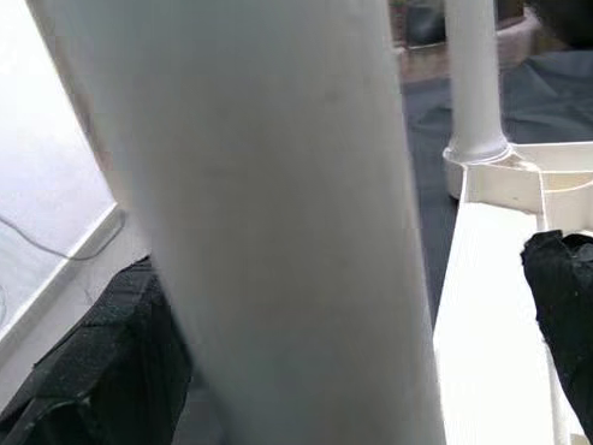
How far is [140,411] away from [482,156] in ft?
1.09

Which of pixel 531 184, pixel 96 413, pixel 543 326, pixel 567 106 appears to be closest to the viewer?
pixel 96 413

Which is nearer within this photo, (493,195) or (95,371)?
(95,371)

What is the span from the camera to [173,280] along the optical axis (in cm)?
7.2

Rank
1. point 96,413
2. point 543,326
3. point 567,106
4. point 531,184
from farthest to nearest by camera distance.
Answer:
1. point 567,106
2. point 531,184
3. point 543,326
4. point 96,413

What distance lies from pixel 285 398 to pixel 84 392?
0.088ft

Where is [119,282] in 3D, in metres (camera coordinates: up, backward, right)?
(-0.010, -0.083, -0.029)

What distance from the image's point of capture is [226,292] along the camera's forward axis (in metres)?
0.07

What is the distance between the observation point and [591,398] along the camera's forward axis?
0.07 meters

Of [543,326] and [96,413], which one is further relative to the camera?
[543,326]

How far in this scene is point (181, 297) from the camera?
0.236 ft

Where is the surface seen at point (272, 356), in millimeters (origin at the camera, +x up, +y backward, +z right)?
(-19, -69, -3)

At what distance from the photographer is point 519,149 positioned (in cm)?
35.2

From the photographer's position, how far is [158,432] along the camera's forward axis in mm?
78

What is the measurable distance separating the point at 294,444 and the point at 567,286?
0.173 feet

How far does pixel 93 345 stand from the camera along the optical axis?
6.9 cm

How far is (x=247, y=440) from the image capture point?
0.08 m

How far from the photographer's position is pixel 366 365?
70 mm

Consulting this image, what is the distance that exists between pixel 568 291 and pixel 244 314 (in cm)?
5.6

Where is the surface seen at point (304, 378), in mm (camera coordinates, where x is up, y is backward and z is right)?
(-22, -70, 1)

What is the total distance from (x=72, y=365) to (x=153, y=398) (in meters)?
0.01

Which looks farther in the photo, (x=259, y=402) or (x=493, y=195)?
(x=493, y=195)
